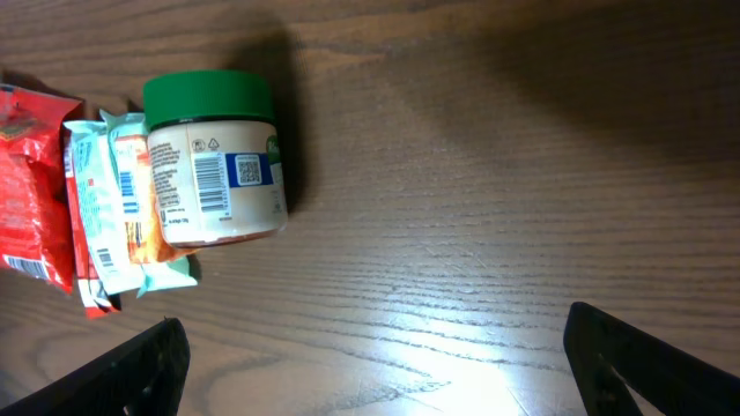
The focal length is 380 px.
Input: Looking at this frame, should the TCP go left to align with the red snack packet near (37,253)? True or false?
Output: True.
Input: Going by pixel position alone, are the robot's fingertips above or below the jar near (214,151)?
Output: In the 2D image, the robot's fingertips are below the jar near (214,151).
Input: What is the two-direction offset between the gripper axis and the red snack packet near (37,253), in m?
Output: Go 0.260m left and 0.084m down.
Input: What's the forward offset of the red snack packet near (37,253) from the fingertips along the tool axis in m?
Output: I'd say 0.176m.
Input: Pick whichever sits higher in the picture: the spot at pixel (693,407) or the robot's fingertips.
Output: In the picture, the robot's fingertips appear higher than the spot at pixel (693,407).
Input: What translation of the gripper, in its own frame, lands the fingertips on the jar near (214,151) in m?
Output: Head 0.073m left, 0.020m up and 0.102m forward.
